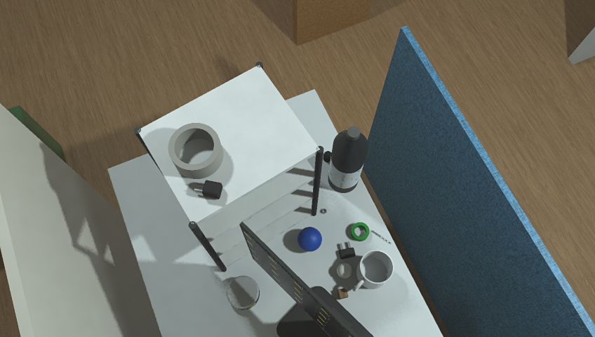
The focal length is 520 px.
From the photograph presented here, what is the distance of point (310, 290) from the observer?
3.048 feet

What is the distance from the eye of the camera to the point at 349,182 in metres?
1.39

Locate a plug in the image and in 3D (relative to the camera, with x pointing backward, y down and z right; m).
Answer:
(346,252), at (-1.394, 0.227, 0.134)

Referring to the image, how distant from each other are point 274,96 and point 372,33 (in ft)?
6.07

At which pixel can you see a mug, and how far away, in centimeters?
(374,269), 138.8 centimeters

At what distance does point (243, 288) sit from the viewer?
1.34m

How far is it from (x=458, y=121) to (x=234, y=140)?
0.67 metres

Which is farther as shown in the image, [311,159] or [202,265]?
[311,159]

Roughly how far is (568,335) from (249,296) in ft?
2.65

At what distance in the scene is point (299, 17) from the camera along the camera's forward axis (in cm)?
253.4

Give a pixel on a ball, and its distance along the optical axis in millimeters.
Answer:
(309,239), 1356 millimeters

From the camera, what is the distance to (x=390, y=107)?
1.84 meters

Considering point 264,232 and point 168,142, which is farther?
point 264,232

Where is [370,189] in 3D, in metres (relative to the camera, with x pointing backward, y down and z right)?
(-2.450, 0.098, 0.345)

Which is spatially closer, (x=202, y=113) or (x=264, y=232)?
(x=202, y=113)

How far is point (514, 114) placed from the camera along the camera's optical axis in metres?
2.60

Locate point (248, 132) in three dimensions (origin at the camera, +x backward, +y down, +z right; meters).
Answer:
(-1.050, -0.074, -0.101)

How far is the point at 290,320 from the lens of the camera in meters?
1.33

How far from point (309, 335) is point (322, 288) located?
12.4 centimetres

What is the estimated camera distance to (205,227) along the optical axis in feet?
3.69
